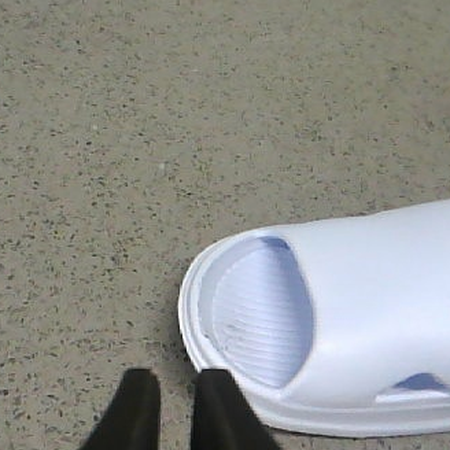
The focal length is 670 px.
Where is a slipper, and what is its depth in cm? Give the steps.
Position in the image: (401, 321)
Opposite edges: (389, 211), (416, 432)
Size in the image = √((416 - 389)² + (432 - 211)²) = 223 px
Physical size ≈ 9.1 cm
Distance = focal length · physical size / size in the image = 670 · 9.1 / 223 = 27.3 cm
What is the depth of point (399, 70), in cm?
44.7
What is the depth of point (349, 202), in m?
0.360
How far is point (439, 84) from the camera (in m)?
0.446
